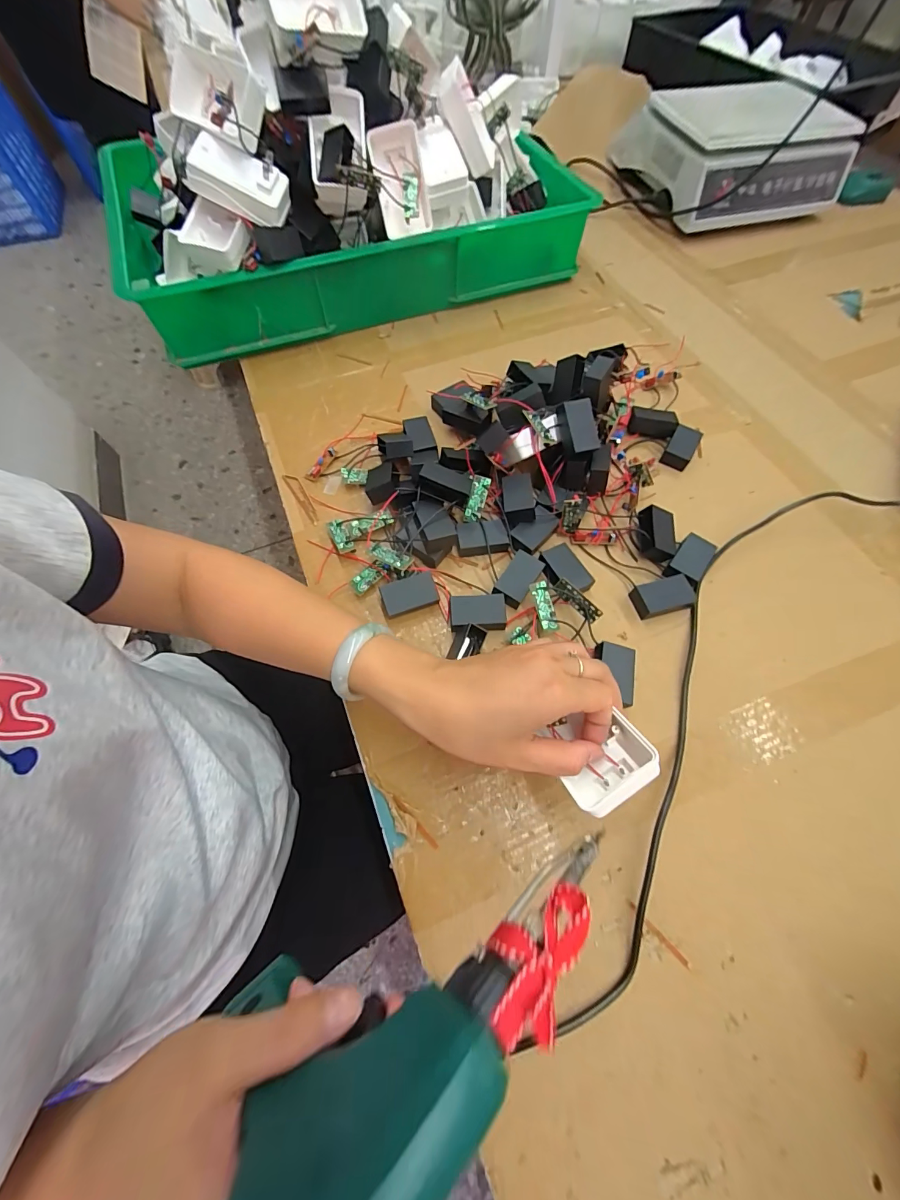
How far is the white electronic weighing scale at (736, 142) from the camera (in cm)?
68.4
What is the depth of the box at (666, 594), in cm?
37.3
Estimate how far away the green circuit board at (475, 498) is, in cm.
39.9
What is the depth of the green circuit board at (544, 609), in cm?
35.1
